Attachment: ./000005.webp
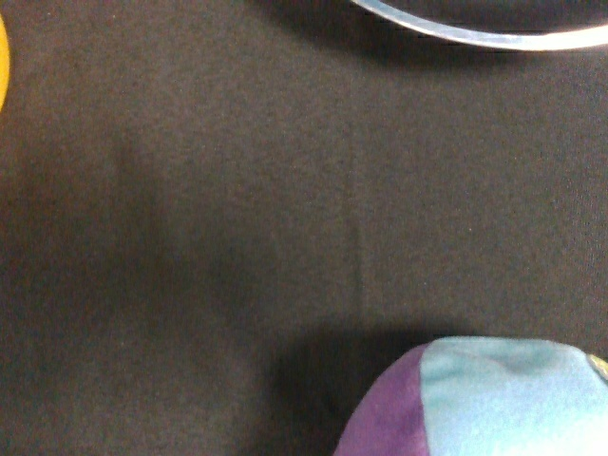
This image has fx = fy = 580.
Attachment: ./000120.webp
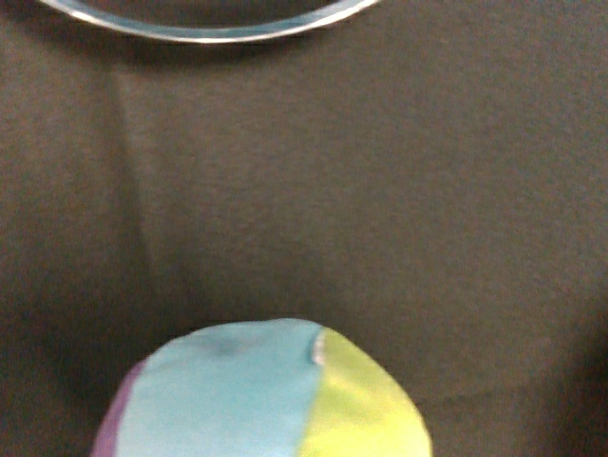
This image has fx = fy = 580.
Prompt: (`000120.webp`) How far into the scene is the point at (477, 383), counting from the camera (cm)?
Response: 23.3

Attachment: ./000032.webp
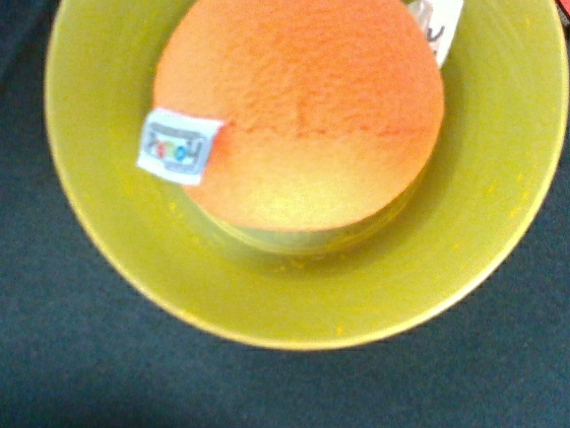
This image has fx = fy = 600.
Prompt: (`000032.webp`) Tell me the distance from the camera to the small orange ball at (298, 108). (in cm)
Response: 12.3

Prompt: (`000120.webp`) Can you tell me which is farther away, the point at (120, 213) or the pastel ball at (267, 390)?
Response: point at (120, 213)

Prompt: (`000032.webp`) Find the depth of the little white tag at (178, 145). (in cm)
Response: 12.8

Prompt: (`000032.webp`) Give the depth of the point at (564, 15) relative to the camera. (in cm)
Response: 17.9

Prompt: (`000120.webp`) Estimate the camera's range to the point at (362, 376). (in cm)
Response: 16.7

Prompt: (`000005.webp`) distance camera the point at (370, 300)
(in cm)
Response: 23.1

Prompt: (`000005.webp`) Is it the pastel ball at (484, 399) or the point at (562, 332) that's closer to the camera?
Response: pastel ball at (484, 399)

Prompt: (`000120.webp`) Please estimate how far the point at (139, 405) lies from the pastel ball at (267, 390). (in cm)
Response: 3.6

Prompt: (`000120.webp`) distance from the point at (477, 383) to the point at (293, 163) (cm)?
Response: 11.5

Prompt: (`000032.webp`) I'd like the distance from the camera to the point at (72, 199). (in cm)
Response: 13.8

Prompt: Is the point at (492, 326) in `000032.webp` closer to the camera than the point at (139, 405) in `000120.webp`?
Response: no

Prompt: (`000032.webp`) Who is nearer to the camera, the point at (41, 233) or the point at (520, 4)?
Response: point at (520, 4)

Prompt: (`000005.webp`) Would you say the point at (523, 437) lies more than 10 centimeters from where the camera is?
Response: yes

